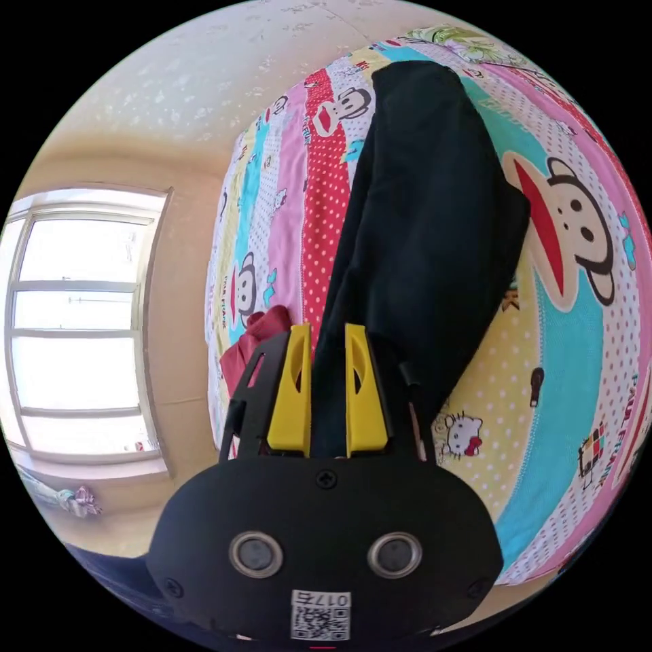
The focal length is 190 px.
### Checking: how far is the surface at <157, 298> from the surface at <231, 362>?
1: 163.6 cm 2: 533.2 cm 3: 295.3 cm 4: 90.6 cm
4

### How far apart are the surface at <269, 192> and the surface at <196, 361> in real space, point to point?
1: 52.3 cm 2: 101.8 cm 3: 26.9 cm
2

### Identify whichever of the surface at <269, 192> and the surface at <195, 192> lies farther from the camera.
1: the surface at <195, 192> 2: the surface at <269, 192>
1

